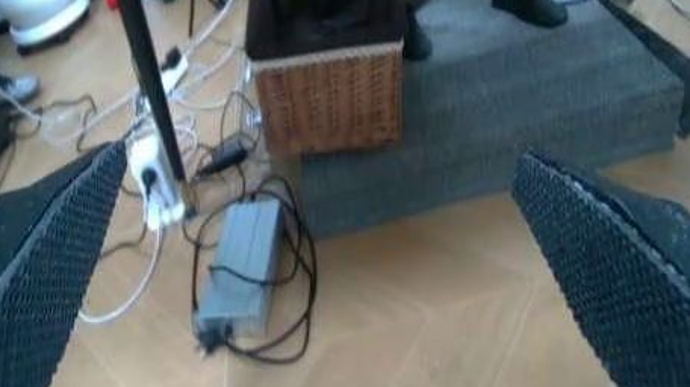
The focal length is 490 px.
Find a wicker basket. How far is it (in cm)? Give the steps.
Position in the image: (323, 62)
Edge pixels: (260, 109), (401, 93)
Span in pixels = √((401 - 260)² + (109 - 93)²) = 142 px
Physical span ≈ 30.3 cm
Depth = focal length · physical span / span in pixels = 490 · 30.3 / 142 = 104.6 cm
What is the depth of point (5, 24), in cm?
273.1
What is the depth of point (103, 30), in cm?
254.5
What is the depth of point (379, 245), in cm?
107.7
